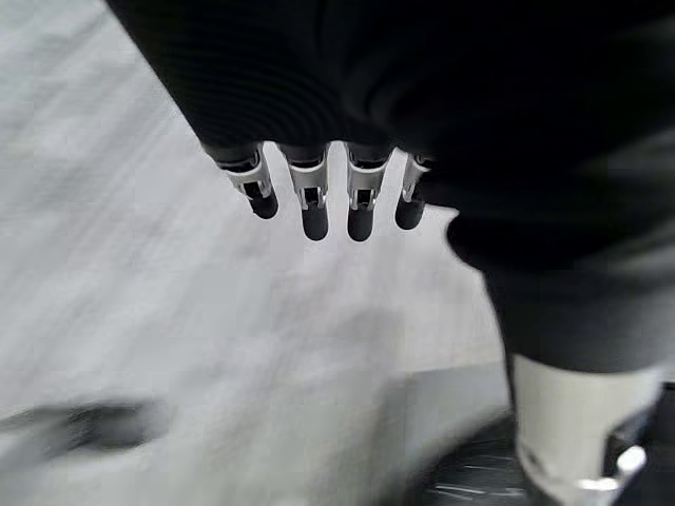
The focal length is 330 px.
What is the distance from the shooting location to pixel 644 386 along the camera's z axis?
66 mm

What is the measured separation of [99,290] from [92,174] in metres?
0.197

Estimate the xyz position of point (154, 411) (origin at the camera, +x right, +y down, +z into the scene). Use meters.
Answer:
(-0.288, 0.210, 0.500)

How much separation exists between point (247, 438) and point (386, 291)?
418mm

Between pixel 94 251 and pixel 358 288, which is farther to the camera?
pixel 358 288

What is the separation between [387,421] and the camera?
0.638 meters

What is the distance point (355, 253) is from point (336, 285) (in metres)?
0.098

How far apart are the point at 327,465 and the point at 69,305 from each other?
1.629 ft

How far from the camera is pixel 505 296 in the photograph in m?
0.072

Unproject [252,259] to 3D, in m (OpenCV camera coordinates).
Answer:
(-0.180, -0.024, 0.641)

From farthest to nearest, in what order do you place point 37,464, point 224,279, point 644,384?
1. point 224,279
2. point 37,464
3. point 644,384

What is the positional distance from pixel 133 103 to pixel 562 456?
777 mm

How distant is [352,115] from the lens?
6.6 cm

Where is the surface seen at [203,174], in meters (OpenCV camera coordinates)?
(-0.274, -0.189, 0.638)

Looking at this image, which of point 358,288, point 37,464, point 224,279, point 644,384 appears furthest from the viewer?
point 358,288

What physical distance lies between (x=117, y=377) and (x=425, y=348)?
610mm

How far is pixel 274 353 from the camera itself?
0.614m

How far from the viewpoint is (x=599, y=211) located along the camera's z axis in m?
0.050

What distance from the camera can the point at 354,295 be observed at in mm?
735

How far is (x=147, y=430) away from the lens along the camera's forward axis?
49.0 cm

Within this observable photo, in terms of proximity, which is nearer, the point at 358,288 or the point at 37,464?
the point at 37,464

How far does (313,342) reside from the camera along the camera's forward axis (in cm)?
65.8

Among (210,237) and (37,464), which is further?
(210,237)
